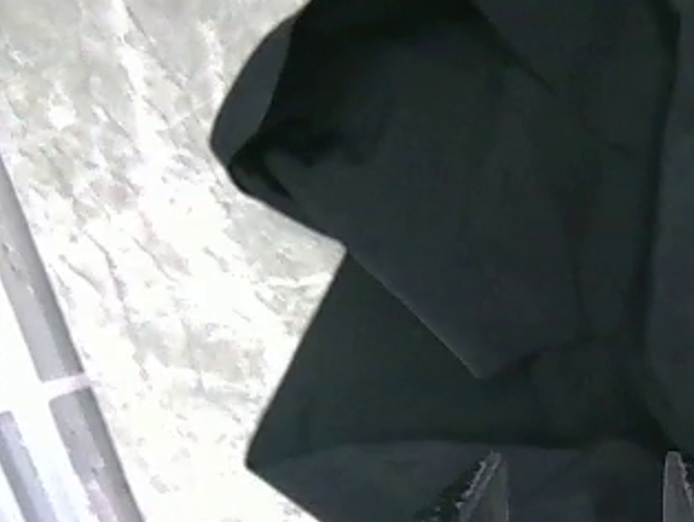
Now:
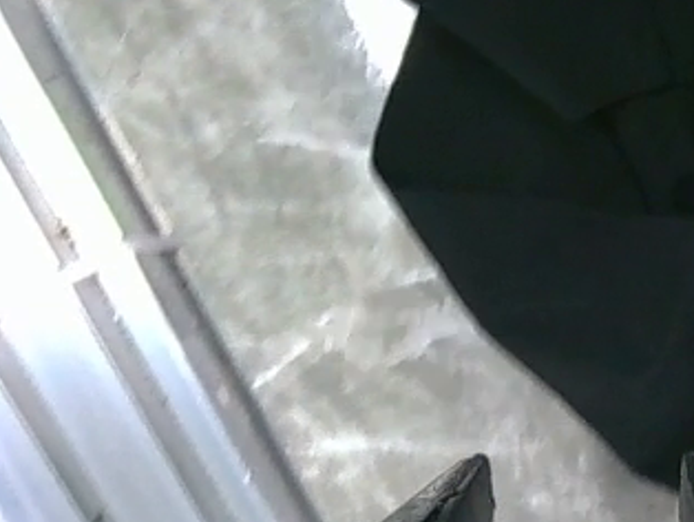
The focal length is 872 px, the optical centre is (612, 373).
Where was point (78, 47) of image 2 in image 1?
[24, 198]
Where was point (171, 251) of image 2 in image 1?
[90, 388]
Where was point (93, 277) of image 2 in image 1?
[5, 413]
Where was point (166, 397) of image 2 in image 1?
out of view
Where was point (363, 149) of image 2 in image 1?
[290, 337]
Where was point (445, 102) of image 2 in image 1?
[373, 315]
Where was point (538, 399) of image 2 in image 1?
out of view
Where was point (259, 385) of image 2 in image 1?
out of view
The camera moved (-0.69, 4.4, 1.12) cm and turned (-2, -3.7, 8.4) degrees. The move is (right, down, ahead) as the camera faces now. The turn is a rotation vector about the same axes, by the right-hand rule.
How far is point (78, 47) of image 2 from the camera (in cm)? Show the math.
Same point in image 1: (24, 198)
Lens distortion: too large to triangulate
Depth ≈ 18.8 cm
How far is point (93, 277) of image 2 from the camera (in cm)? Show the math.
Same point in image 1: (5, 413)
Lens distortion: too large to triangulate
Depth ≈ 20.2 cm
